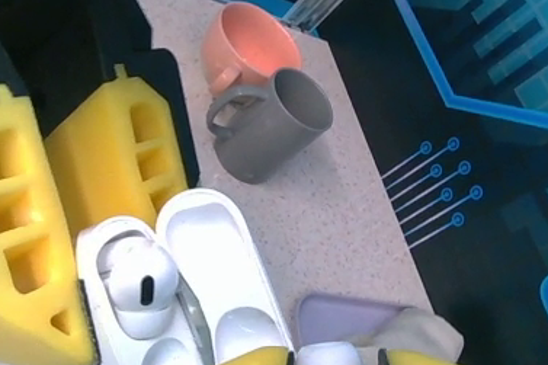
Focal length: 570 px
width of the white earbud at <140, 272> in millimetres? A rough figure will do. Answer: 16 millimeters
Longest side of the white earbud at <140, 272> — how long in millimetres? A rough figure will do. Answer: 24 millimeters
